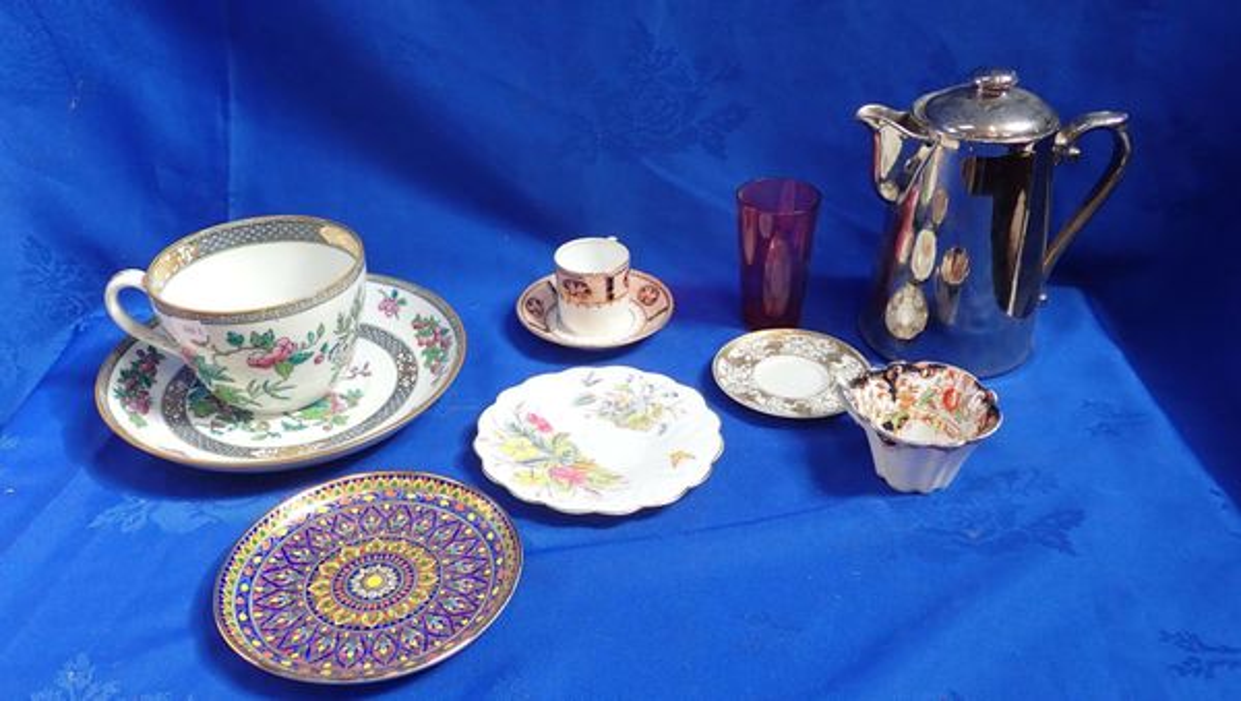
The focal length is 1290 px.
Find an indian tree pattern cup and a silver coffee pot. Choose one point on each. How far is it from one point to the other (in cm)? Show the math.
Indian tree pattern cup: at (255, 307), depth ≈ 80.2 cm
Silver coffee pot: at (973, 220), depth ≈ 77.7 cm
Gap in the image plane ≈ 44.3 cm
Depth gap = 80.2 - 77.7 = 2.5 cm
Straight-line distance = sqrt(gap in the image plane^2 + depth gap^2) = sqrt(44.3^2 + 2.5^2) = 44.4 cm
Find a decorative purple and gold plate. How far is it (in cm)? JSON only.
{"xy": [367, 577], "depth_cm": 69.6}
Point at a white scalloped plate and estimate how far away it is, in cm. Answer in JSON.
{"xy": [598, 441], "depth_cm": 78.2}
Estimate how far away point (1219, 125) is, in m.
0.881
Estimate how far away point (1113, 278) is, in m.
0.941
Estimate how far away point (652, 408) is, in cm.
80.1
